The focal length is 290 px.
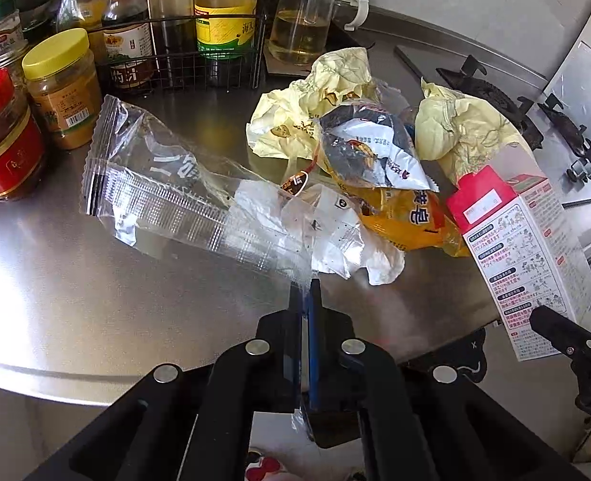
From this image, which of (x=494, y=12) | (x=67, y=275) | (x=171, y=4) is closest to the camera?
(x=67, y=275)

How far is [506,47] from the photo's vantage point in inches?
21.78

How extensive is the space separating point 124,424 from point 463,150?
29.2cm

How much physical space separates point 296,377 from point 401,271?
0.156m

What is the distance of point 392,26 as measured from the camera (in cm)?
48.9

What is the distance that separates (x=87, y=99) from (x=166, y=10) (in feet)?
0.392

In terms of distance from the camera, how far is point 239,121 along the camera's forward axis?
0.922 feet

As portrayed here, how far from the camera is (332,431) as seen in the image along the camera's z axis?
548 millimetres

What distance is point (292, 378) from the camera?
7.4 cm

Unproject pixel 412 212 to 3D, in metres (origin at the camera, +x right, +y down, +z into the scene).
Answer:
(0.078, -0.018, 0.185)

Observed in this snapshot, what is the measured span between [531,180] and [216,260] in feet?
0.758

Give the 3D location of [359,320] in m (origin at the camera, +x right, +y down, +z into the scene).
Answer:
(0.046, 0.059, 0.205)

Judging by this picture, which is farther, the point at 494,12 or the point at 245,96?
the point at 494,12

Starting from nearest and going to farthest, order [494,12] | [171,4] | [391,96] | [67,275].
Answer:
1. [67,275]
2. [171,4]
3. [391,96]
4. [494,12]

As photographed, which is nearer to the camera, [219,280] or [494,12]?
[219,280]

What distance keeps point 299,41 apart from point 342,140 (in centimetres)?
24.2

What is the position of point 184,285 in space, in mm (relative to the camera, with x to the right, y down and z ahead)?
(-77, 33, 195)

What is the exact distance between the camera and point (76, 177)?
216 millimetres

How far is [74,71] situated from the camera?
0.169 metres

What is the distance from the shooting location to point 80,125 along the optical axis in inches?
8.37

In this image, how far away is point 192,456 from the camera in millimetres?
43

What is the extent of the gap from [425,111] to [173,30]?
0.266 m

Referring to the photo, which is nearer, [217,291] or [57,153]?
[217,291]
